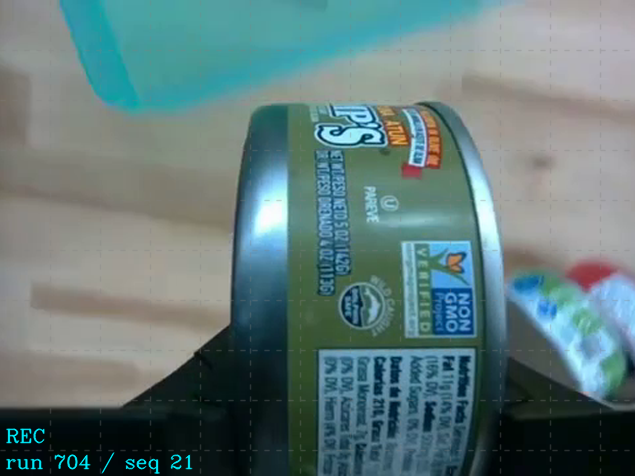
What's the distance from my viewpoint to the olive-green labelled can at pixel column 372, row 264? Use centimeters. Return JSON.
{"answer_cm": 5.8}
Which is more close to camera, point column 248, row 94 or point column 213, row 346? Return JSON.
{"answer": "point column 213, row 346"}
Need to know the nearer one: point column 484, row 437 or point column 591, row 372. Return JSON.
{"answer": "point column 484, row 437"}
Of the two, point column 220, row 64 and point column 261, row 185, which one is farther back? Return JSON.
{"answer": "point column 220, row 64"}
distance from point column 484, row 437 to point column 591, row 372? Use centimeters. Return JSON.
{"answer_cm": 21.6}
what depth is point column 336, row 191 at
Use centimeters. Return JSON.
{"answer_cm": 6.2}
